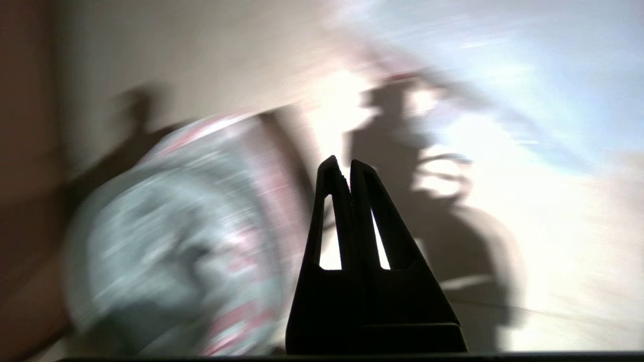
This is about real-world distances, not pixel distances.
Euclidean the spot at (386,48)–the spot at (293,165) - 0.254 meters.
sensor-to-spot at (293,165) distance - 0.586 meters.
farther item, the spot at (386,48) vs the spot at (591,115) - The spot at (386,48).
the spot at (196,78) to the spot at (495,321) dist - 0.691 meters.
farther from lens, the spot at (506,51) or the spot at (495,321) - The spot at (495,321).
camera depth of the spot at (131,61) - 0.632 meters.
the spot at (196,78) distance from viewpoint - 0.608 meters.
